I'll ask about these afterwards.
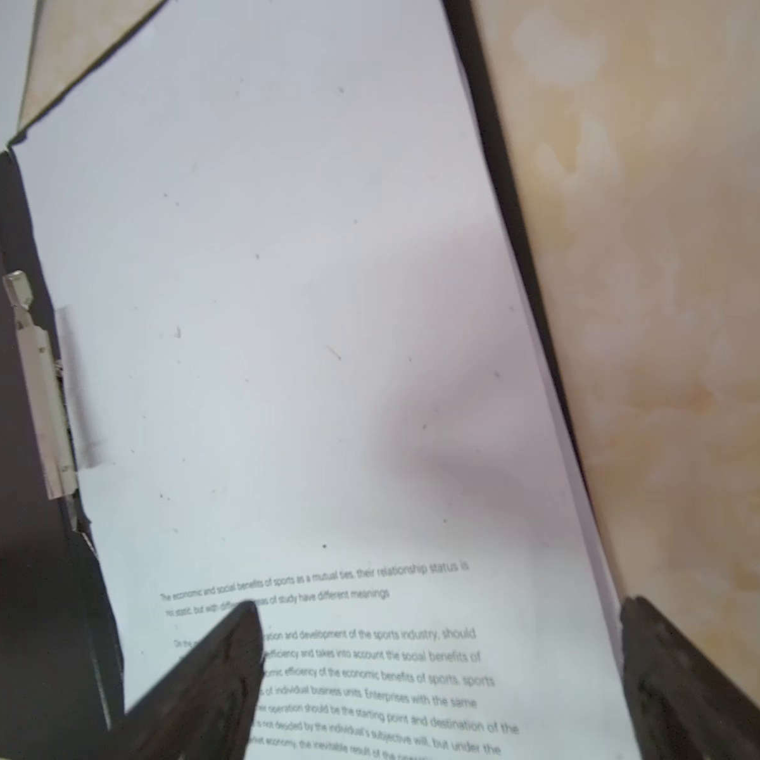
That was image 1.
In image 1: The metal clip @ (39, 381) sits 9 inches from the gripper's fingertips.
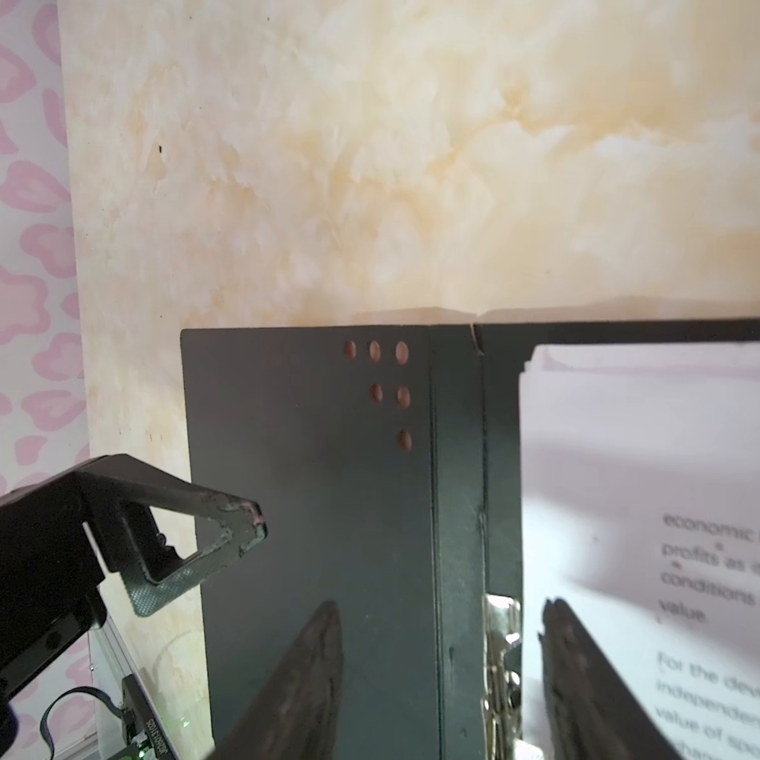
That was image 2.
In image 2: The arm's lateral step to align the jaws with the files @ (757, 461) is 3 inches to the right.
